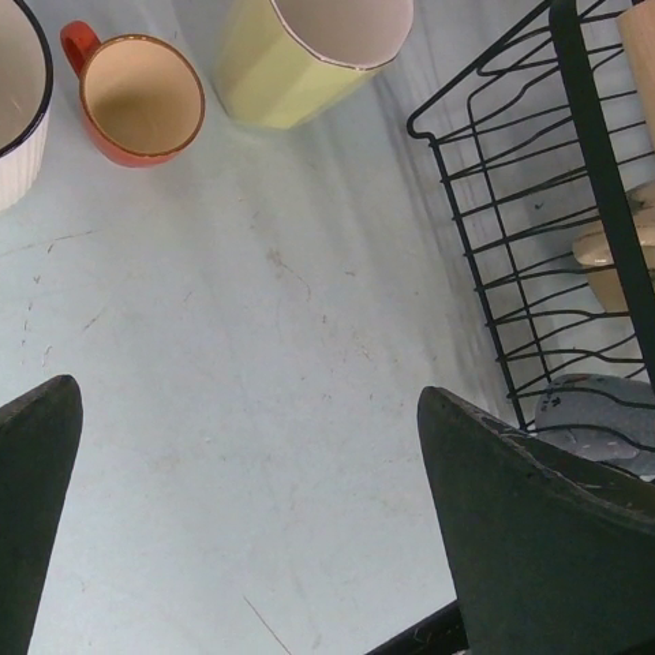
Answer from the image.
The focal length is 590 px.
- When the pale yellow cup at <280, 34> is spotted after the small orange-red cup at <142, 96> during a straight side-to-side glance across the photo, toward which side, right or left, is the glance moving?
- right
- If the column index for the small orange-red cup at <142, 96> were accidentally copied from the pale yellow cup at <280, 34>, would it be too large or too small, with columns numbered left to right?
- too large
